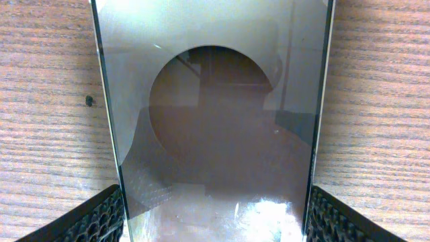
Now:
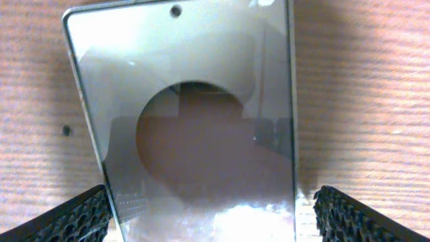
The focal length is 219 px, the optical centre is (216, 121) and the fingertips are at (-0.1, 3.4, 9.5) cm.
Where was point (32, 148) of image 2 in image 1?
[56, 119]
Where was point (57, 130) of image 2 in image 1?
[80, 100]
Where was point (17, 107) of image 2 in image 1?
[41, 76]
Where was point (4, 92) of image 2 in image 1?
[28, 60]
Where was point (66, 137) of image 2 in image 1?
[89, 108]
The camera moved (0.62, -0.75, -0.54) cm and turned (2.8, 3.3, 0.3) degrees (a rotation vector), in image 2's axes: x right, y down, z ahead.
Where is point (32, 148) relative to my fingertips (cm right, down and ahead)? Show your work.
In image 1: (56, 119)
Lens distortion: small
Without the rotation = (56, 119) rotated by (-2.8, -3.3, -0.3) degrees = (36, 131)
Shift in y = 131 - 148 = -17 px
Pixels from centre = 131 - 121 = 10 px
Depth = (focal length * move down - pixels from centre * move ahead) / shift = (219 * (-0.75) - 10 * (-0.54)) / (-17) = (-164.25 - (-5.4)) / (-17) = -158.85 / (-17) = 9.3 cm
Right of the camera: about -8.0 cm
Down from the camera: about 1.2 cm
Offset = (right, down, depth) - fingertips = (-8.0, 1.2, 9.3) - (-0.1, 3.4, 9.5) = (-7.9, -2.2, -0.2) cm
Is that point where the fingertips would close? no
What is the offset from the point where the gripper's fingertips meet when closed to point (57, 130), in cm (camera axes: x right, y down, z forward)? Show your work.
In image 1: (80, 100)
Lens distortion: small
Without the rotation = (80, 100) rotated by (-2.8, -3.3, -0.3) degrees = (62, 111)
Shift in y = 111 - 130 = -19 px
Pixels from centre = 111 - 121 = -10 px
Depth = (focal length * move down - pixels from centre * move ahead) / shift = (219 * (-0.75) - (-10) * (-0.54)) / (-19) = (-164.25 - 5.4) / (-19) = -169.65 / (-19) = 8.9 cm
Right of the camera = (x - centre x) * depth / focal length = (57 - 216) * 8.9 / 219 = -6.5 cm
Down from the camera = (y - centre y) * depth / focal length = (130 - 121) * 8.9 / 219 = 0.4 cm
Offset = (right, down, depth) - fingertips = (-6.5, 0.4, 8.9) - (-0.1, 3.4, 9.5) = (-6.4, -3.0, -0.6) cm
Is that point where the fingertips would close? no
